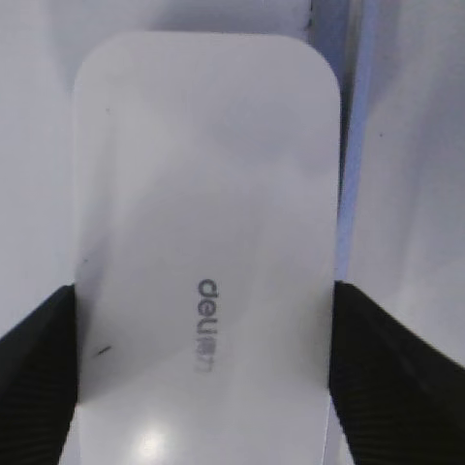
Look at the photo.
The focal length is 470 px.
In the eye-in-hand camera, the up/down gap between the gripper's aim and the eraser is 23 millimetres up.
